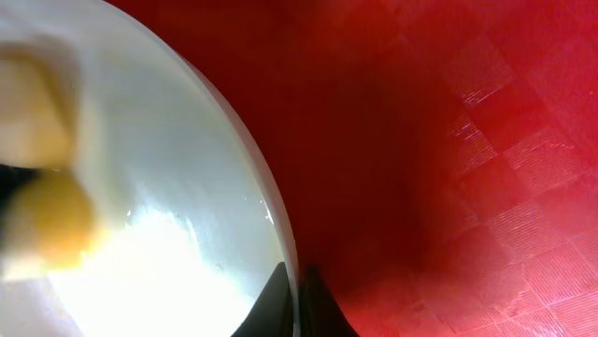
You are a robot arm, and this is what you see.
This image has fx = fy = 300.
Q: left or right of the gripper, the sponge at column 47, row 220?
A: left
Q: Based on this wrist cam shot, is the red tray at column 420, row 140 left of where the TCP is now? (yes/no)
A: no
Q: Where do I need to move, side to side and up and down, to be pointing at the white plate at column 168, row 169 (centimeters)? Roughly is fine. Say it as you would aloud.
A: five centimetres left, two centimetres up
